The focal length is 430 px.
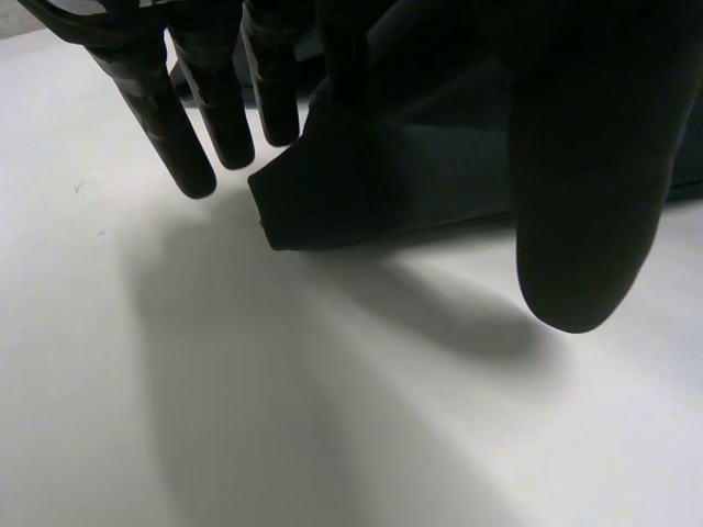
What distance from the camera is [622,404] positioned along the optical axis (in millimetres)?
174

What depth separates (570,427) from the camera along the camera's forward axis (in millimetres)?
168

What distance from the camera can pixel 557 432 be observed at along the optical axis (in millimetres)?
167

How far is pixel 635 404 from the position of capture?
0.173m

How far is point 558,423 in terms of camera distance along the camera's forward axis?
0.169 meters

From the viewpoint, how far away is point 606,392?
17.7 cm

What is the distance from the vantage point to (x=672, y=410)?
0.171 metres

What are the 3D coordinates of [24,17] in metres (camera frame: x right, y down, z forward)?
(-0.414, -0.316, 0.541)

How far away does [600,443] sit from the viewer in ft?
0.537

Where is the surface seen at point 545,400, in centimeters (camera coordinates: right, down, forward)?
(7.9, 5.5, 17.6)

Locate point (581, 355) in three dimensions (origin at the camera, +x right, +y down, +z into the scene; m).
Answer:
(0.101, 0.039, 0.189)

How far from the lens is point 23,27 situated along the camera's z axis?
54.7 cm
